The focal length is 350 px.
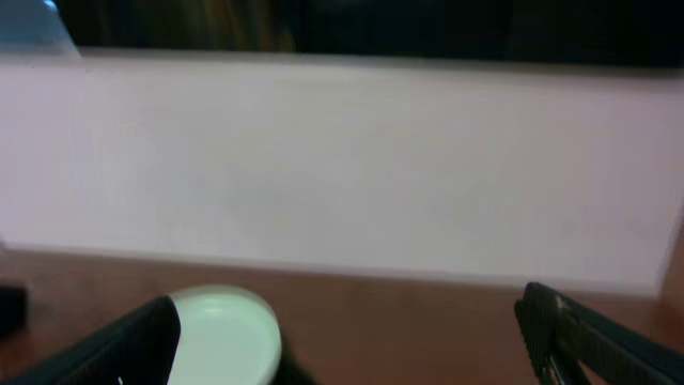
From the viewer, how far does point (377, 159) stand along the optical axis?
60.7 cm

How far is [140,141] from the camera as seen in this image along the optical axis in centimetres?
61.7

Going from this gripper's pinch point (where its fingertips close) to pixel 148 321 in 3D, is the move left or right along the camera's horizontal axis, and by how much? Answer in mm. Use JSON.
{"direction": "left", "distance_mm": 47}

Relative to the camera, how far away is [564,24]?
550 mm

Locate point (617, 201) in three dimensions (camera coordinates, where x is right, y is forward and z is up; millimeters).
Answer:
(492, 607, -19)

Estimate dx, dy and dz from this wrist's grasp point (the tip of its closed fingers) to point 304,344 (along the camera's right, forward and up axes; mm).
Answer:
(-46, 366, -170)

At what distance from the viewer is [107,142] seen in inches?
24.43

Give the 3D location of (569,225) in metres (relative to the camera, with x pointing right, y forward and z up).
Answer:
(0.415, 0.620, -0.061)

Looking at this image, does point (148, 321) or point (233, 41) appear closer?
point (148, 321)

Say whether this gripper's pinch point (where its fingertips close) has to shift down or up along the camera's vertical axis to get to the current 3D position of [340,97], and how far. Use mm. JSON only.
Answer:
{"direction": "up", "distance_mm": 192}

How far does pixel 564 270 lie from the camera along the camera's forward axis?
640 millimetres

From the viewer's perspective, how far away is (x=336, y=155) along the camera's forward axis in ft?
1.996

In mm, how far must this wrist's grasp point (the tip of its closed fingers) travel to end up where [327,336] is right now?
421

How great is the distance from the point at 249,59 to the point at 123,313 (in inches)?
17.34

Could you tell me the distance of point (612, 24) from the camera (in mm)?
546

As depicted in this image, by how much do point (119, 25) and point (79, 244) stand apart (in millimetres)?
417

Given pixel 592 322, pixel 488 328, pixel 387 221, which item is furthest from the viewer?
pixel 387 221

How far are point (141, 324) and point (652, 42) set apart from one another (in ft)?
2.522

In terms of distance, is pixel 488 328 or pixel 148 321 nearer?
pixel 148 321

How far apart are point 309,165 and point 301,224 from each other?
11.0cm

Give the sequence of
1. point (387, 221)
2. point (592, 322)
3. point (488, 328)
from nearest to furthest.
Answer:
point (592, 322) → point (488, 328) → point (387, 221)

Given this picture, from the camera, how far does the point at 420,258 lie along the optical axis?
646 mm

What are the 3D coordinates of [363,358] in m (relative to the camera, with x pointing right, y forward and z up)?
(0.032, 0.442, -0.214)

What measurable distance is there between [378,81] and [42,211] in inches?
26.66

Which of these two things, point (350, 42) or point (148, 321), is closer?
point (148, 321)

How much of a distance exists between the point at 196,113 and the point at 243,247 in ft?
0.839

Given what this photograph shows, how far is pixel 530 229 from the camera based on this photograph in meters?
0.625
